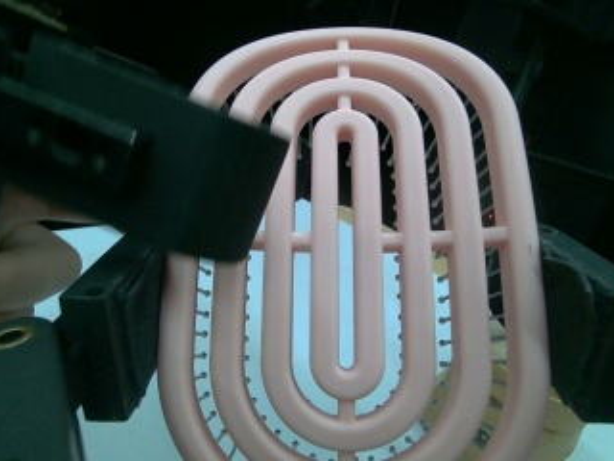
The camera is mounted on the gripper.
camera range to the spot at pixel 227,225: 66mm
which farther the spot at pixel 509,120 or the spot at pixel 578,60: the spot at pixel 578,60
true distance the spot at pixel 542,33 to the spot at pixel 509,120: 1939mm
the spot at pixel 467,412 distance to camera: 74mm
estimated 3D distance, the spot at pixel 467,412 to the spot at pixel 227,225: 53mm
depth to the spot at pixel 162,333: 78mm
the spot at pixel 542,33 depth from viewpoint: 1635mm
distance camera to the spot at pixel 536,89: 1680mm
